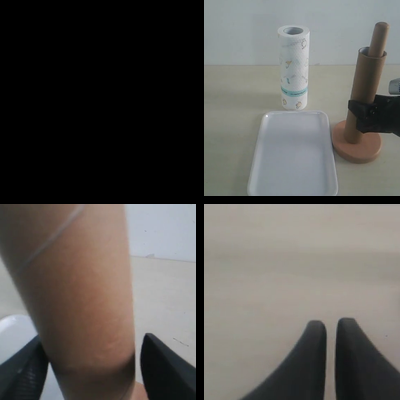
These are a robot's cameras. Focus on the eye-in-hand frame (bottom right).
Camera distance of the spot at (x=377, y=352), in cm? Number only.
9.1
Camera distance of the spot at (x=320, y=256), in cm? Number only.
49.9
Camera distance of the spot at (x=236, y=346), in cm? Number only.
35.5
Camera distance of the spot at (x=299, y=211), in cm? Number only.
62.5
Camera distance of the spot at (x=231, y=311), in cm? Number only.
39.7
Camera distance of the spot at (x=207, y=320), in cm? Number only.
38.5
